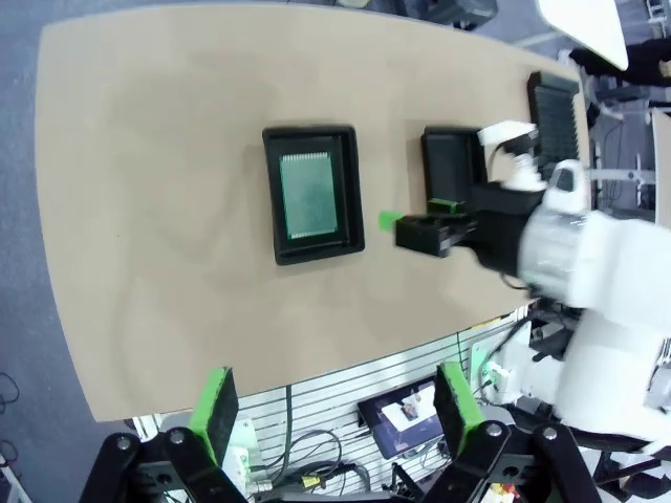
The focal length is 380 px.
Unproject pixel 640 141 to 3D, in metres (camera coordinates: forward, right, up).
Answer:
(2.743, 3.016, 1.136)

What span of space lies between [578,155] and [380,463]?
941 mm

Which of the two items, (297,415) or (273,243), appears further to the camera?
(297,415)

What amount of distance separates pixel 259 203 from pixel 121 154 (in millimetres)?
207

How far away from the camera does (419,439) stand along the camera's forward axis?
0.758 m

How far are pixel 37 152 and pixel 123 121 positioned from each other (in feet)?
0.434

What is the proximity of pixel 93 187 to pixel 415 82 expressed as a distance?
1.740ft

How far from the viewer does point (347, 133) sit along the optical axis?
20.89 inches

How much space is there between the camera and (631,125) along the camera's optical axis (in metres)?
2.629

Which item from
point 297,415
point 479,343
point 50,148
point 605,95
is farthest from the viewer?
point 605,95

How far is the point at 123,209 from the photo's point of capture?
0.443 m

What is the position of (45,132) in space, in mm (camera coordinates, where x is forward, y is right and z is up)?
(377, -387, 165)

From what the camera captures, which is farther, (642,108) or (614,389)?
(642,108)

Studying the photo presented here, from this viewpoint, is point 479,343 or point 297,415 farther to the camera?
point 479,343

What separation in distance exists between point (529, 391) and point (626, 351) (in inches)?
26.75

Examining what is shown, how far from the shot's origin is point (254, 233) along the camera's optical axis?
0.525 meters

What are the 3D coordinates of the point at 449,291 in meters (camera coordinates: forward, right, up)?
(0.691, 0.214, -0.067)

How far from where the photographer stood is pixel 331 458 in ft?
2.680

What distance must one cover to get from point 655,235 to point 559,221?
8.9cm

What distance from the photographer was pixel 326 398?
78.4 cm

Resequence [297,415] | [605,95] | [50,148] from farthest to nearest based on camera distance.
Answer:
[605,95] → [297,415] → [50,148]

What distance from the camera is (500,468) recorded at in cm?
8.8

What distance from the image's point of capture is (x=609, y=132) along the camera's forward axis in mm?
2439
